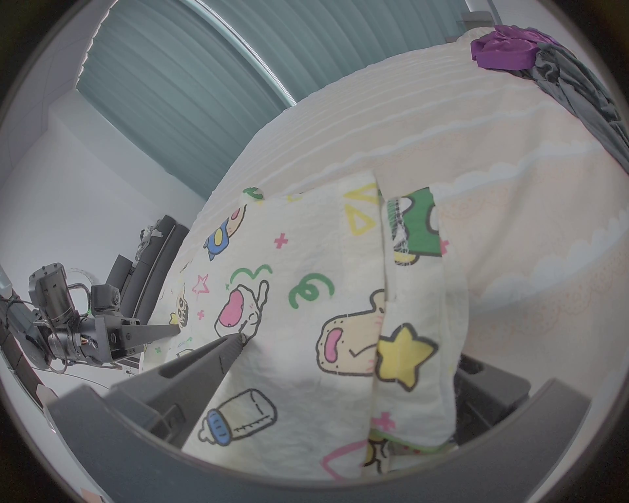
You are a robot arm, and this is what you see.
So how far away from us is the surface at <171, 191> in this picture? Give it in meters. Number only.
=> 1.542
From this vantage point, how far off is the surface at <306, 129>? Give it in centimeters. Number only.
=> 33.1
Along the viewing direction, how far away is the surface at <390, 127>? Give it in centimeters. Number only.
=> 16.0
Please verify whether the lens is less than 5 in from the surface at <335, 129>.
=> no
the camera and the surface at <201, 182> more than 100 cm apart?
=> yes
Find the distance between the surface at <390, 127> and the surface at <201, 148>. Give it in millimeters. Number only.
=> 2013
